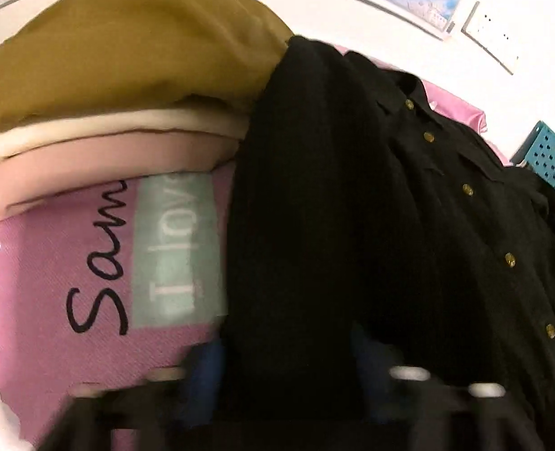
the spot at pixel [91, 266] vs the spot at pixel [495, 181] nearer: The spot at pixel [91, 266].
the spot at pixel [483, 245] distance from viewpoint: 0.195 meters.
deeper object, the spot at pixel [198, 179] vs the spot at pixel [274, 316]: The spot at pixel [198, 179].
d(the spot at pixel [122, 245], the spot at pixel [483, 245]): 0.282 meters.
the spot at pixel [268, 168] z-depth: 0.135 meters.
